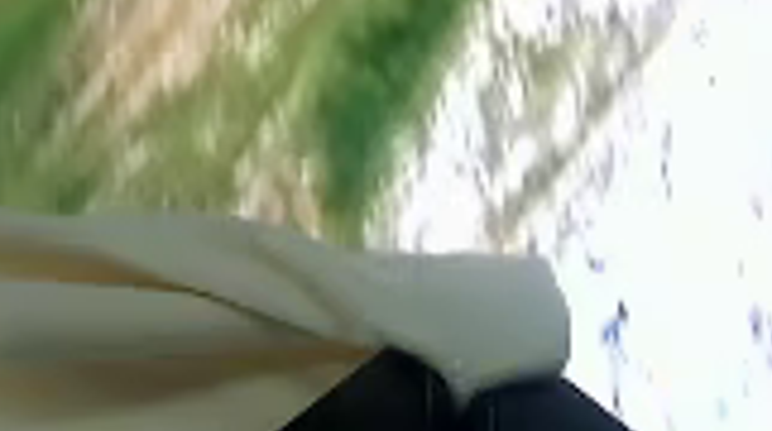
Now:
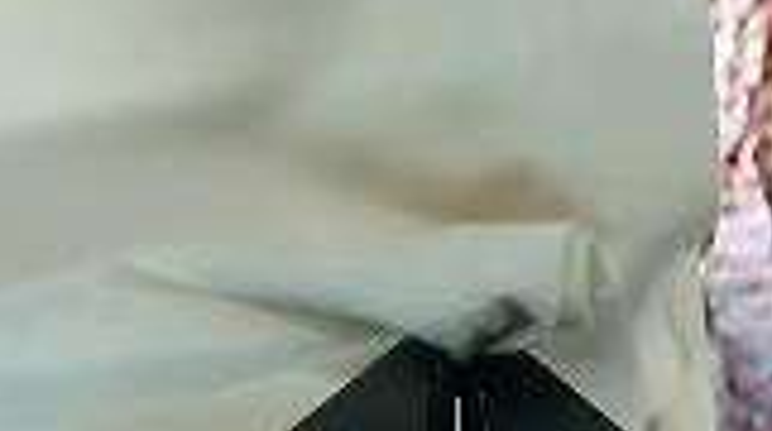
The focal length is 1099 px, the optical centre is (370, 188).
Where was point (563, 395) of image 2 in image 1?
on the gripper
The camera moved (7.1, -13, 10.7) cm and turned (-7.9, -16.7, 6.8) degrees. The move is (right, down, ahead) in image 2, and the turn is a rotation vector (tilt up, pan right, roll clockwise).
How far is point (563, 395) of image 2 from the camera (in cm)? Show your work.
Same point in image 1: it moves with the camera, so can't triangulate
Depth ≈ 13.4 cm
